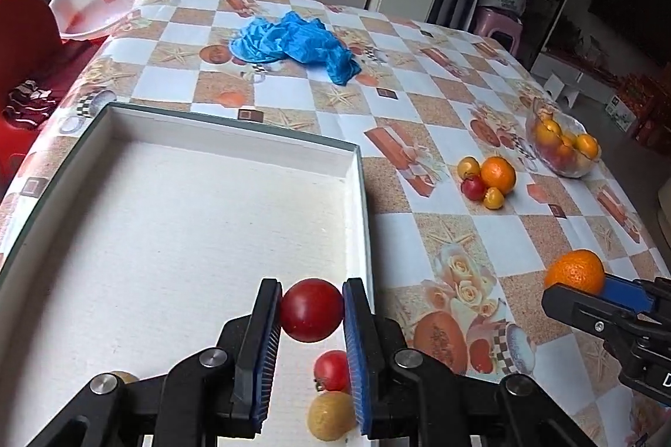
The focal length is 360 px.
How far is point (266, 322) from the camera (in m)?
0.094
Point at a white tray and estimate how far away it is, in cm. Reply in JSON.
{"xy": [157, 230], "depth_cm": 22.3}
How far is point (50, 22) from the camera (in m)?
0.695
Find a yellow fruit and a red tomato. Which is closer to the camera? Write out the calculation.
Yellow fruit: pixel (466, 167), depth ≈ 32.6 cm
Red tomato: pixel (313, 304), depth ≈ 10.6 cm
Comparison: 10.6 < 32.6
Closer: red tomato
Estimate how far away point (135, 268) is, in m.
0.201
